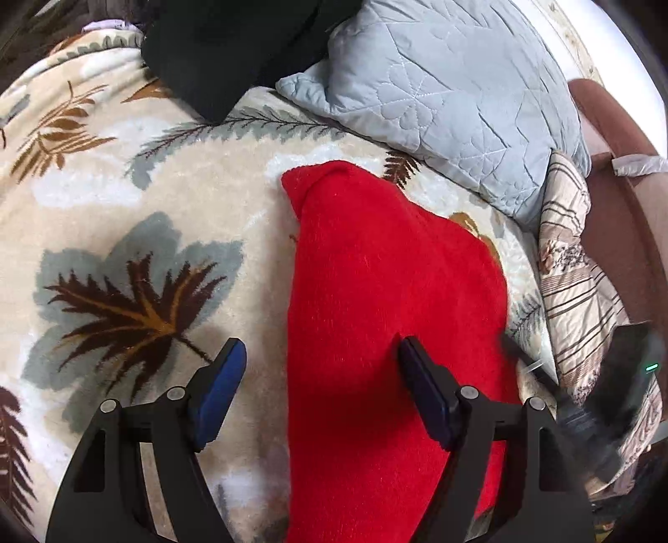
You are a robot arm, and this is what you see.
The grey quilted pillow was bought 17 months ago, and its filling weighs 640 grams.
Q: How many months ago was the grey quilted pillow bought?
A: It was bought 17 months ago.
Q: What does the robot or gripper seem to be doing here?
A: It seems to be handling or folding a piece of cloth on a bed.
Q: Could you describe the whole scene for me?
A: A red cloth lies on a cream cover printed with brown and grey leaves, with a grey quilted pillow behind it. Black gripper jaws reach in from the bottom of the view. A striped fabric and something brown and padded are off to the right.
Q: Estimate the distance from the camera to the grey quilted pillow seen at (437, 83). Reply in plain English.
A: The distance between the lens and the grey quilted pillow seen at (437, 83) is 20.3cm.
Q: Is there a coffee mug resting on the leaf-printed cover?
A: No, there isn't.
